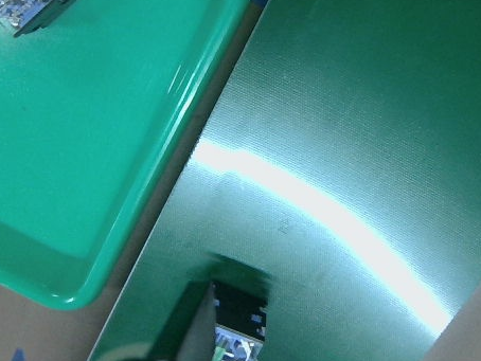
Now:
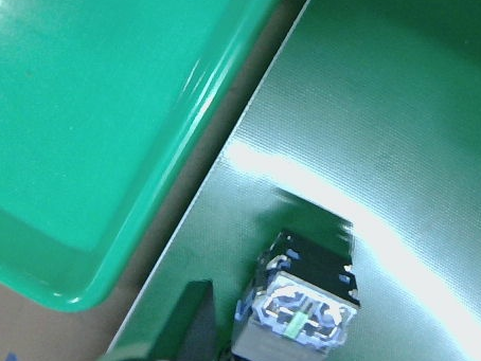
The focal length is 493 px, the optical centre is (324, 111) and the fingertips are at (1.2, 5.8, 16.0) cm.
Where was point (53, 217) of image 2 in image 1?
[49, 229]
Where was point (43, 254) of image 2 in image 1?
[43, 261]
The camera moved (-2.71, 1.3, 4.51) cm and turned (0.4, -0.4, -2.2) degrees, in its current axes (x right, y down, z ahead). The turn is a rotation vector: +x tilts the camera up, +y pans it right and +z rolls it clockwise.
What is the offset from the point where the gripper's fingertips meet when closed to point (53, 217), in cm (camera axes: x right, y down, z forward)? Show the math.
In image 1: (49, 229)
Lens distortion: small
Without the rotation = (49, 229) rotated by (-0.4, 0.4, 2.2) degrees = (49, 222)
Disparity in y = 222 - 217 = 5 px, too small to triangulate
Depth by eye ≈ 26.6 cm
Right of the camera = (x - centre x) × depth / focal length = (53 - 324) × 26.6 / 493 = -14.6 cm
Down from the camera = (y - centre y) × depth / focal length = (217 - 111) × 26.6 / 493 = 5.7 cm
From the fingertips = (right, down, depth) - fingertips = (-14.6, 5.7, 26.6) - (1.2, 5.8, 16.0) = (-15.8, -0.1, 10.6) cm
Is that point where the fingertips would close? no
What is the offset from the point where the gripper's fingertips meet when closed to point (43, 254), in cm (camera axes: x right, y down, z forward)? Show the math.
In image 1: (43, 261)
Lens distortion: small
Without the rotation = (43, 261) rotated by (-0.4, 0.4, 2.2) degrees = (41, 253)
Disparity in x = 41 - 43 = -2 px, too small to triangulate
Depth by eye ≈ 26.4 cm
Right of the camera = (x - centre x) × depth / focal length = (43 - 324) × 26.4 / 493 = -15.0 cm
Down from the camera = (y - centre y) × depth / focal length = (254 - 111) × 26.4 / 493 = 7.7 cm
From the fingertips = (right, down, depth) - fingertips = (-15.0, 7.7, 26.4) - (1.2, 5.8, 16.0) = (-16.2, 1.9, 10.4) cm
Is that point where the fingertips would close? no
